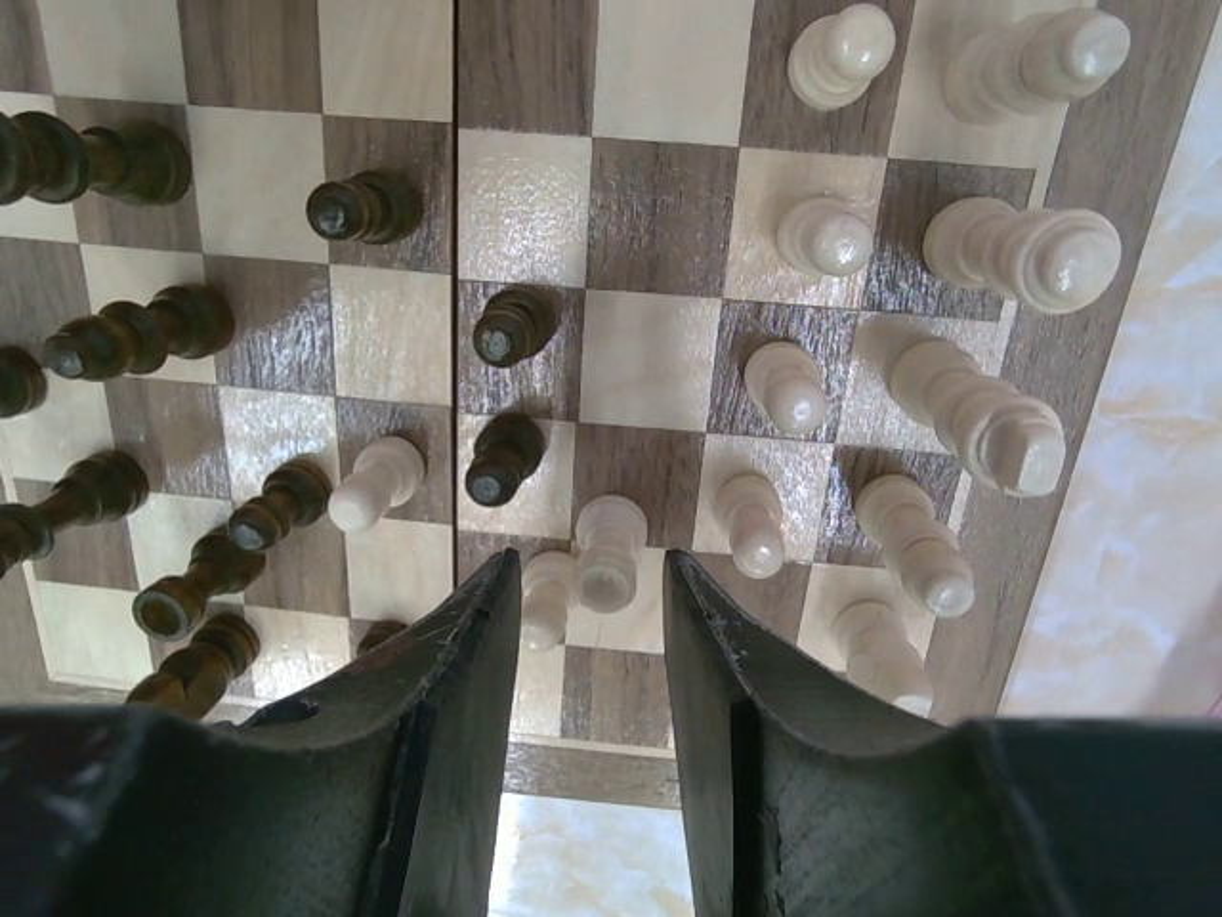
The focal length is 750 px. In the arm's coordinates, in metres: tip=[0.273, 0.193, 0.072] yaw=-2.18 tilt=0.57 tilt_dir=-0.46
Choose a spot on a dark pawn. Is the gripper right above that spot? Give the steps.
Dark pawn: pixel (184, 323)
Where the gripper would land: (595, 554)
Offset right in the image ~ -0.091 m
Offset up in the image ~ 0.044 m
Image right, in the arm's axes = (cos(yaw), sin(yaw)) = (cos(-2.18), sin(-2.18)) = (-0.572, -0.820)
Image up, in the arm's axes = (-sin(yaw), cos(yaw)) = (0.820, -0.572)
Move = offset right * image right + offset up * image up = -0.091 * (-0.572, -0.820) + 0.044 * (0.820, -0.572) = (0.088, 0.049) m
New position = tip + move = (0.273, 0.193) + (0.088, 0.049) = (0.361, 0.242) m
Distance to move = sqrt(0.088**2 + 0.049**2) = 0.101 m
Lined up (within 0.02 m)? 0.101 >= 0.02, so no
